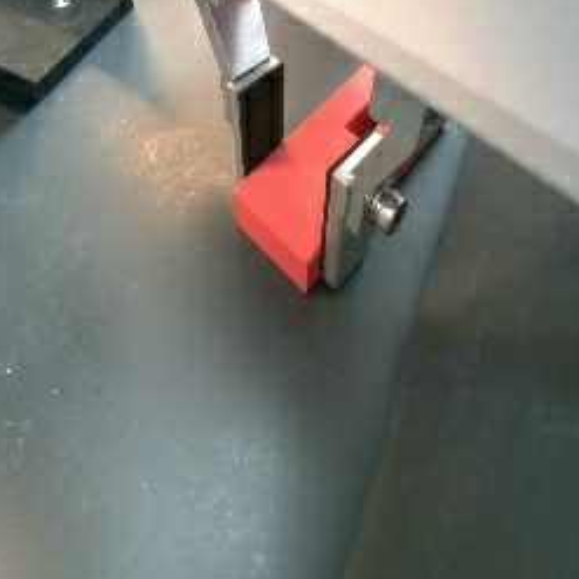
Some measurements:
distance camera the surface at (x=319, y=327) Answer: 13.4 centimeters
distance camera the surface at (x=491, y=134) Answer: 6.6 centimeters
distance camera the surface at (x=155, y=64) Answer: 20.1 centimeters
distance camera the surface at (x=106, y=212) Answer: 15.8 centimeters
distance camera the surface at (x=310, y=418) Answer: 12.0 centimeters
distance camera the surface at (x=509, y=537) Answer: 7.2 centimeters
